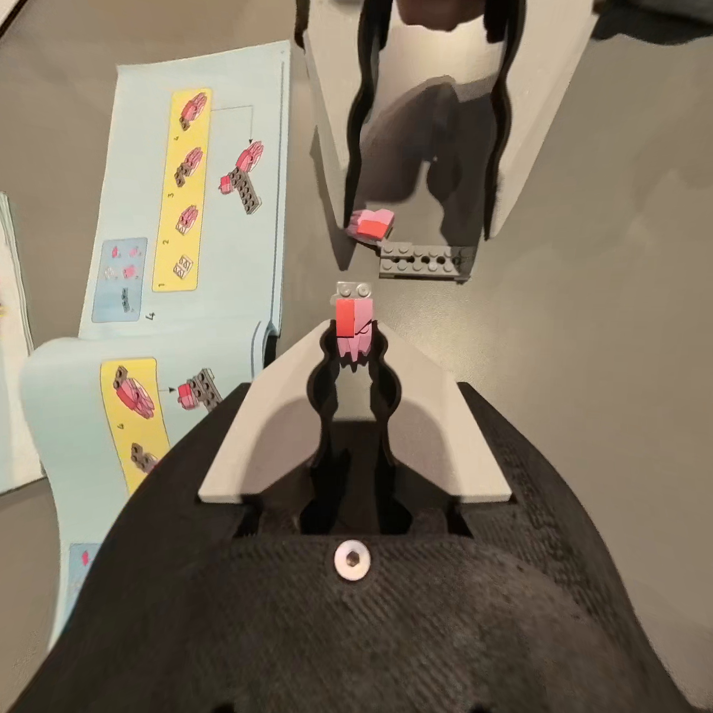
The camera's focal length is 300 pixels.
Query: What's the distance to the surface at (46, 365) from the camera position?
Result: 6.0 inches
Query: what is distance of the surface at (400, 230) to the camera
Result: 6.7 inches
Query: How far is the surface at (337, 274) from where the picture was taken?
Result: 6.8 inches
